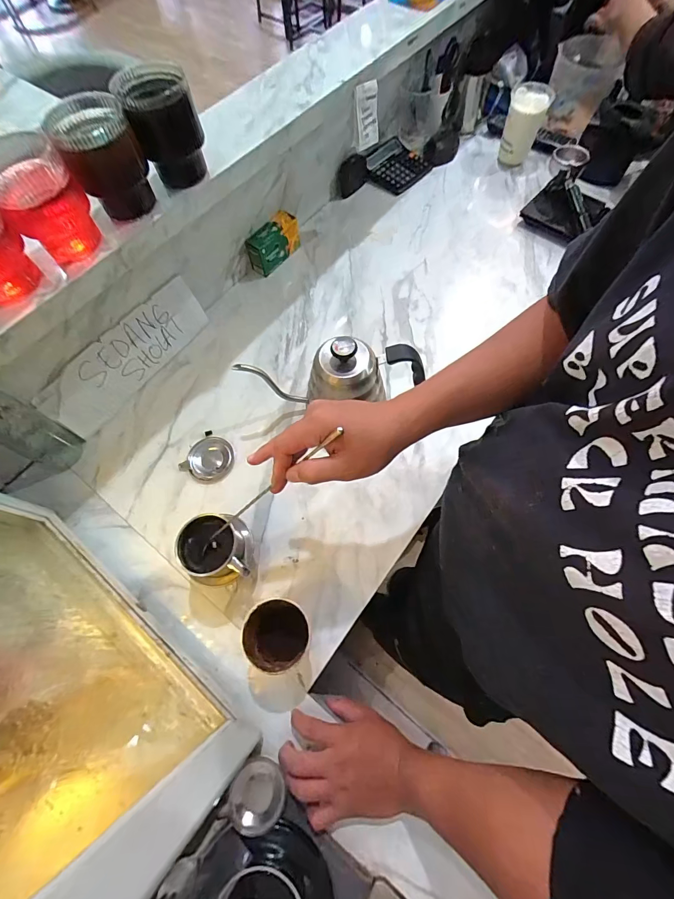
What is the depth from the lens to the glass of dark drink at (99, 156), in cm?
43.7
